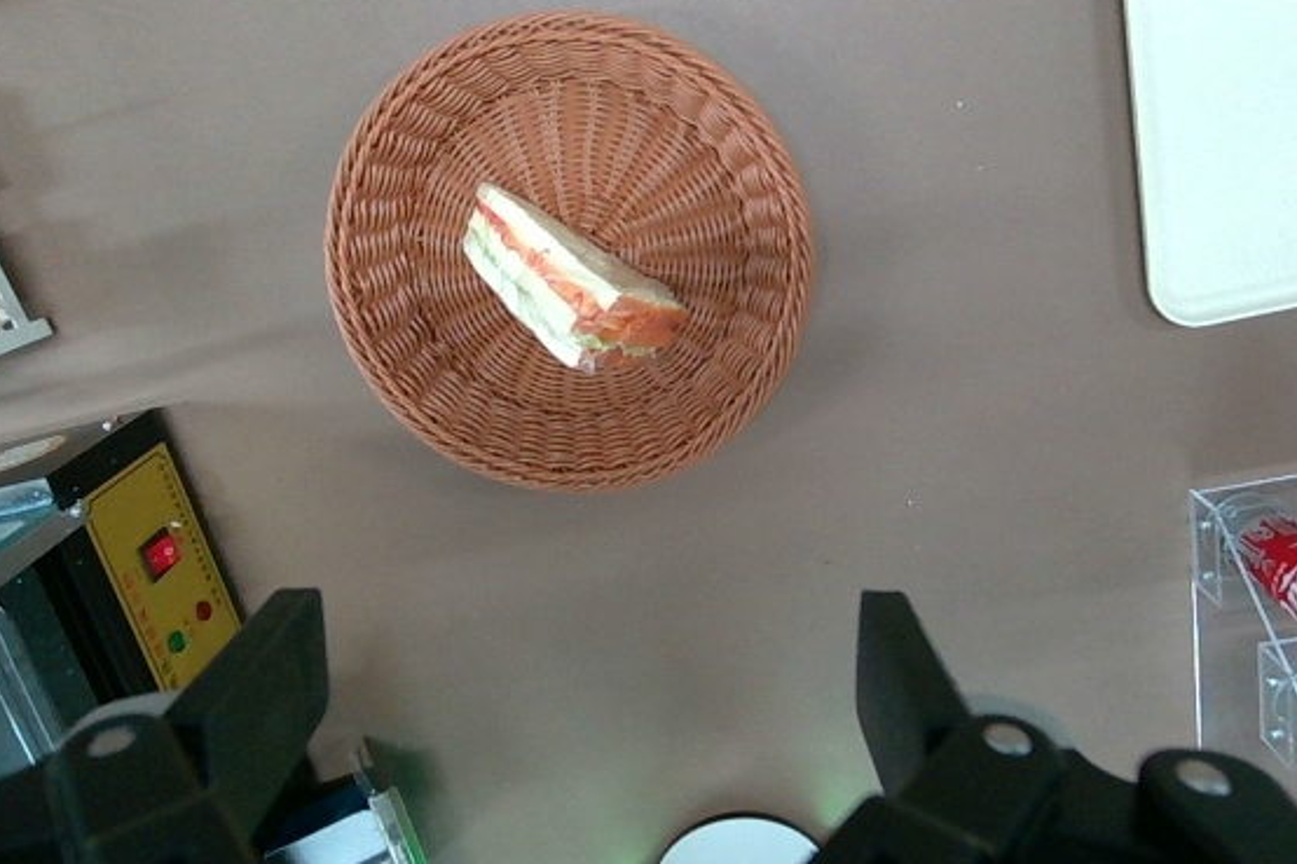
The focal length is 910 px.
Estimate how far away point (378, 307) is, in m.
0.575
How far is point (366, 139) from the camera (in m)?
0.530
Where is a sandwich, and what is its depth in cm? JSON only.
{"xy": [570, 279], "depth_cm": 49.4}
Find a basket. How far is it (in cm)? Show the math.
Position in the image: (392, 338)
Endpoints: (326, 251), (813, 251)
Apparent span = 813 − 326 = 487 px
True span ≈ 29.3 cm
Distance from the camera = focal length × true span ÷ apparent span = 910 × 29.3 ÷ 487 = 54.7 cm
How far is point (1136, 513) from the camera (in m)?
0.645
